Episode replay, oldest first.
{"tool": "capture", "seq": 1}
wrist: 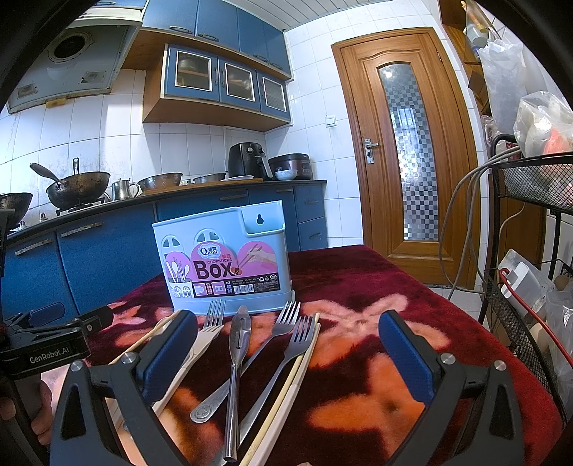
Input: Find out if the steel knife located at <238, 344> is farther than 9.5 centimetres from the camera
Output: yes
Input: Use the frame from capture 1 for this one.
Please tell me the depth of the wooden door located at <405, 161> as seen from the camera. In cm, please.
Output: about 123.6 centimetres
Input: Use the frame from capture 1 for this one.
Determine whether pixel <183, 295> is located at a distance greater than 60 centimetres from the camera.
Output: no
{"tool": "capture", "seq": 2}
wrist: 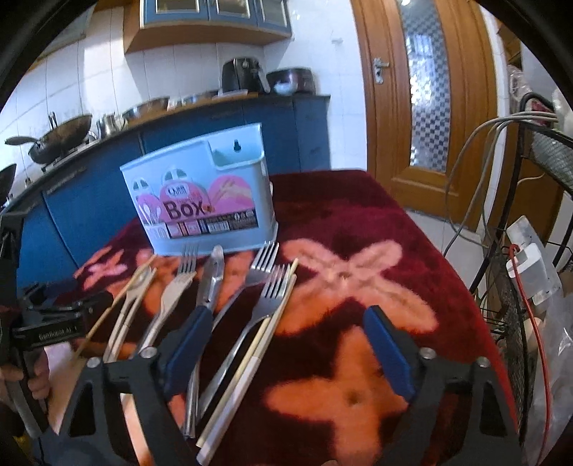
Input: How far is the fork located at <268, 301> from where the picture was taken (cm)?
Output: about 18.2 centimetres
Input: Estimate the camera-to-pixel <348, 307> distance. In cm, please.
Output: about 16.9 centimetres
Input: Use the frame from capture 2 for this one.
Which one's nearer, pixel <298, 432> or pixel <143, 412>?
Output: pixel <143, 412>
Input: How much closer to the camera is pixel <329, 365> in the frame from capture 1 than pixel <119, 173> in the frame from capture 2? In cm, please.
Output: 36.0 centimetres
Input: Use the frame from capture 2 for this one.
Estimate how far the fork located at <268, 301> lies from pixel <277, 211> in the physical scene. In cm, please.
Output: about 19.2 centimetres
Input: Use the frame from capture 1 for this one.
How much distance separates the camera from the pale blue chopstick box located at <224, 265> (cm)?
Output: about 27.4 centimetres
